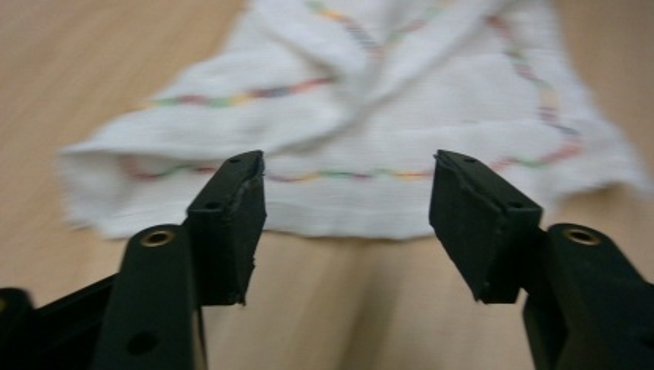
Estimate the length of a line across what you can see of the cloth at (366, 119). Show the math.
Physical size ≈ 25.4 cm
Edge pixels: (116, 119), (605, 119)
Size in the image = 605 − 116 = 489 px
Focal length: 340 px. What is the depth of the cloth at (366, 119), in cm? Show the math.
Depth = focal length × physical size ÷ size in the image = 340 × 25.4 ÷ 489 = 17.7 cm
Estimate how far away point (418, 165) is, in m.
0.16
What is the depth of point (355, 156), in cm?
16.3
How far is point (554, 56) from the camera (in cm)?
19.2
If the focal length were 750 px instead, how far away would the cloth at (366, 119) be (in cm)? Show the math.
Depth = focal length × physical size ÷ size in the image = 750 × 25.4 ÷ 489 = 39.0 cm
